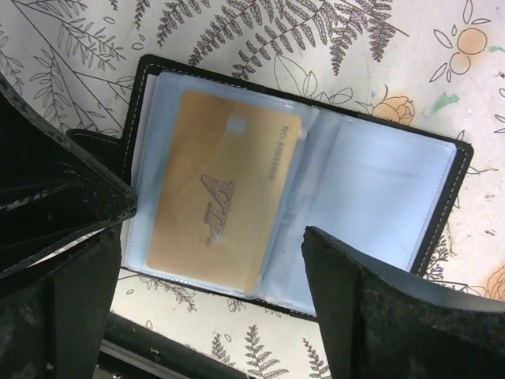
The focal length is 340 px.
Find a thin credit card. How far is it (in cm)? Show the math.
Location: (233, 136)
Endpoints: (202, 280), (243, 103)
Span in pixels = sqrt((243 - 202)^2 + (280 - 103)^2) = 182 px
Actual span ≈ 8.6 cm
Distance = focal length * actual span / span in pixels = 340 * 8.6 / 182 = 16.1 cm
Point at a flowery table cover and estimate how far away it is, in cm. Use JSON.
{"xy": [432, 65], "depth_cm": 15.2}
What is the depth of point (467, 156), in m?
0.157
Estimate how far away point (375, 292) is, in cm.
8.3
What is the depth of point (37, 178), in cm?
11.5
